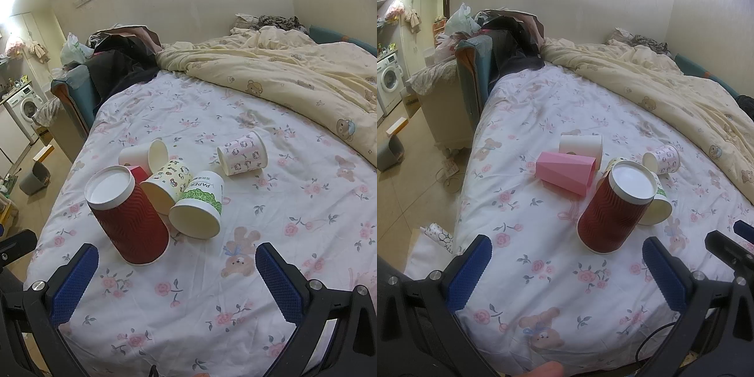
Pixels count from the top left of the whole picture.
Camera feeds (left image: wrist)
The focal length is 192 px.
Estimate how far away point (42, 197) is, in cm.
124.1
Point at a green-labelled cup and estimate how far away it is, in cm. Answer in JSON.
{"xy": [200, 207], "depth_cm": 22.9}
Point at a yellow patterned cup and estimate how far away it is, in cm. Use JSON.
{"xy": [167, 185], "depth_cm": 27.4}
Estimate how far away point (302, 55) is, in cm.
55.2
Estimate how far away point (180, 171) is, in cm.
30.0
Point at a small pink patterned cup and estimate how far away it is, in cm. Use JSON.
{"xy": [243, 157], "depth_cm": 29.4}
